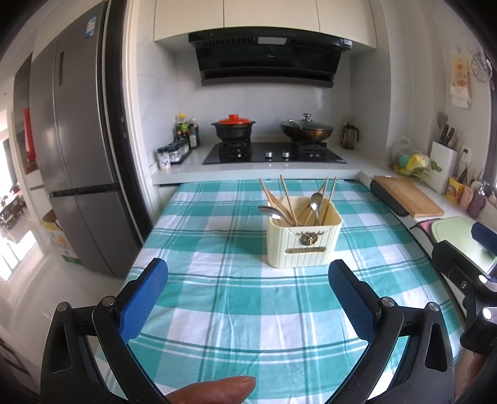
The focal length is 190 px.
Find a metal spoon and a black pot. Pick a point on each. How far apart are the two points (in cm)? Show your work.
Metal spoon: pixel (316, 198), depth ≈ 44.2 cm
Black pot: pixel (240, 131), depth ≈ 98.5 cm
Offset across the image ≈ 43.5 cm
Depth offset = 98.5 - 44.2 = 54.3 cm
Straight-line distance = √(offset across the image² + depth offset²) = √(43.5² + 54.3²) = 69.6 cm
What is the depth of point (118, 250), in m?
1.028
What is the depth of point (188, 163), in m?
0.948
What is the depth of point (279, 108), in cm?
119.9
